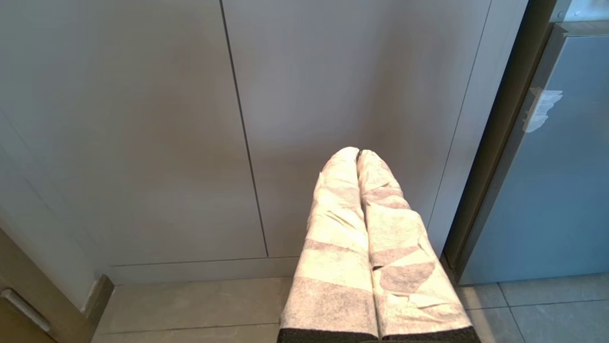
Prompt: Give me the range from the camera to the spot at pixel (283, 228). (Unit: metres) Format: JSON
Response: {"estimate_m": 1.02}

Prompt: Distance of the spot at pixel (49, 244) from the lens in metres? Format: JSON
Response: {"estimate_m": 0.90}

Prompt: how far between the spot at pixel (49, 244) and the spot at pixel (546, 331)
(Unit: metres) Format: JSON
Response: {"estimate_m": 1.31}

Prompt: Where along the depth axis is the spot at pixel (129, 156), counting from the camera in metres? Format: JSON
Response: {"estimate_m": 0.82}

